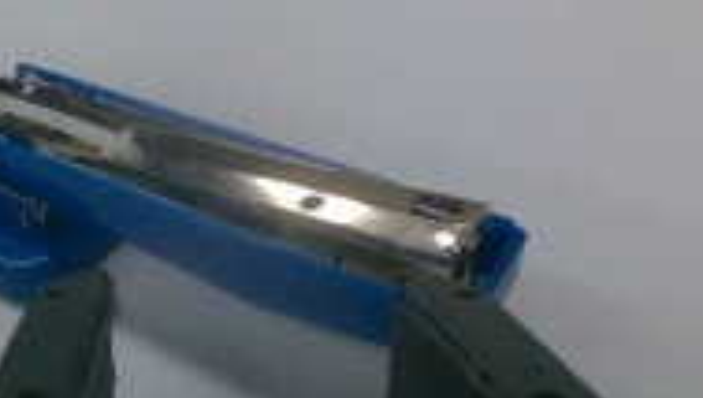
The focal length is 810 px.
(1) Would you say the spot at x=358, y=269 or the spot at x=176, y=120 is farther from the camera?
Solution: the spot at x=176, y=120
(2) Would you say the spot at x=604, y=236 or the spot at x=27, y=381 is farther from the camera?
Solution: the spot at x=604, y=236
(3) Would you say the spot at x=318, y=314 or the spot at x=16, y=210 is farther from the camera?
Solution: the spot at x=16, y=210
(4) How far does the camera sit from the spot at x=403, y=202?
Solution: approx. 13 centimeters
